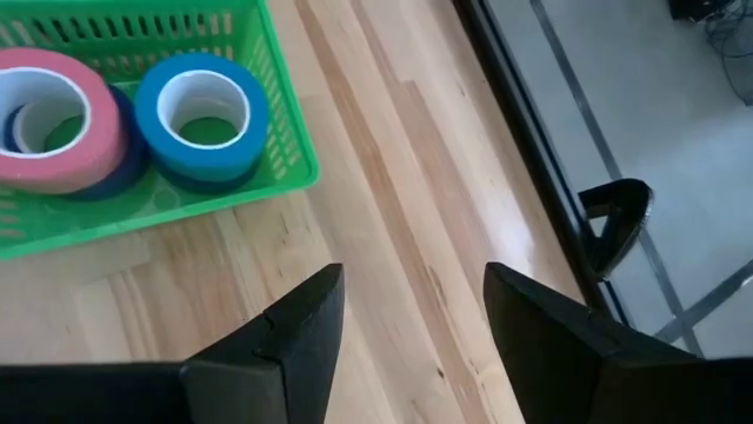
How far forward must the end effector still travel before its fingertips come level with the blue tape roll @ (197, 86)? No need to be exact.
Something like 4 inches.
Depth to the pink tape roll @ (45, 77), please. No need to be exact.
That's 7 inches.
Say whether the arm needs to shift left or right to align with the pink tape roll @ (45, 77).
Confirmed: left.
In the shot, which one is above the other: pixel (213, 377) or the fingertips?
In the shot, the fingertips are above pixel (213, 377).
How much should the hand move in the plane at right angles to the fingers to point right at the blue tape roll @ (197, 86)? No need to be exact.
4 inches left and 2 inches up, then it's aligned.
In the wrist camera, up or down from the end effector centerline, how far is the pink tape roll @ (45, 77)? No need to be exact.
A correction of 2 inches up.
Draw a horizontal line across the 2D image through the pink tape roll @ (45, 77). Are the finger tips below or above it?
The finger tips appear below the pink tape roll @ (45, 77) in the 2D image.
